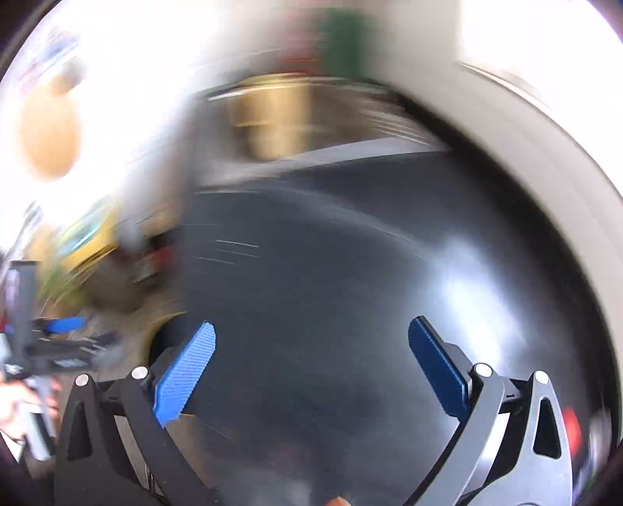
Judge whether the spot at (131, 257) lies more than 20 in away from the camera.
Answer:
yep
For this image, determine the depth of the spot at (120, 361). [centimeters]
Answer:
The spot at (120, 361) sits about 83.0 cm away.
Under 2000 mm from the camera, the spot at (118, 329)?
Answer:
yep
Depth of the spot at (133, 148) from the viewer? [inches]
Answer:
The depth is 29.9 in.
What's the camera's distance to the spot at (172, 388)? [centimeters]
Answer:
Around 6.4 cm.
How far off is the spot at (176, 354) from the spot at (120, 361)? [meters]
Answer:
~1.290 m
